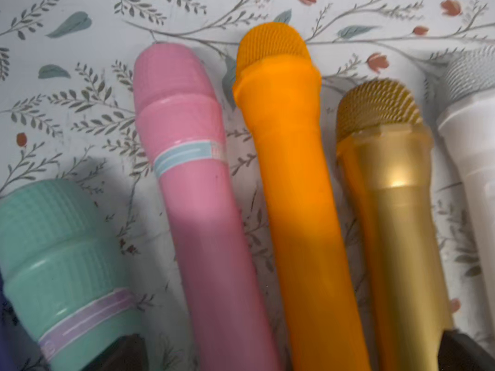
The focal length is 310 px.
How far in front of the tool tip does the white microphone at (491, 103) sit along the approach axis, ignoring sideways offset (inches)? Around 3.5in forward.
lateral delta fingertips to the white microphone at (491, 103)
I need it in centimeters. 10.0cm to the right, approximately.
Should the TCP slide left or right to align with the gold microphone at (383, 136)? Right, that's it.
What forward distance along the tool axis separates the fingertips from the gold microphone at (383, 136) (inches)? Approx. 2.9in.
